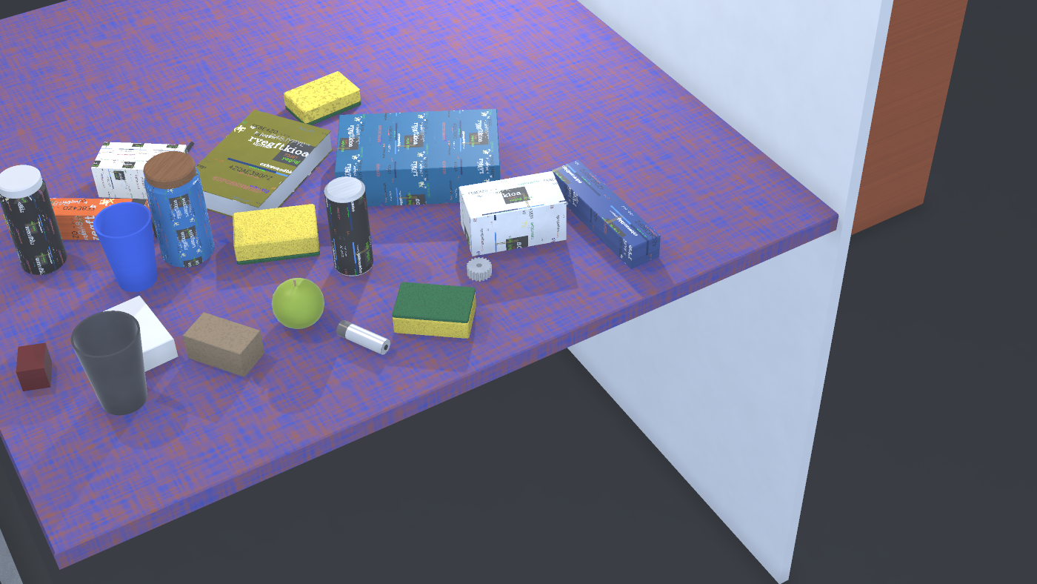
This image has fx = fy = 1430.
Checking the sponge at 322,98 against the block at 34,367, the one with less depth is the block.
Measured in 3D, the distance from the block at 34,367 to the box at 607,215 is 0.8 m.
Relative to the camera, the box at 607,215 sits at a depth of 2.0 m.
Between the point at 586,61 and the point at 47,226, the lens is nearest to the point at 47,226.
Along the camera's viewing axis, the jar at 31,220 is 1.9 m out.
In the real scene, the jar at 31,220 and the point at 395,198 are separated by 0.5 m, point to point.
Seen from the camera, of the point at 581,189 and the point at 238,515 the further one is the point at 238,515.
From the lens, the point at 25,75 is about 2.3 m away.
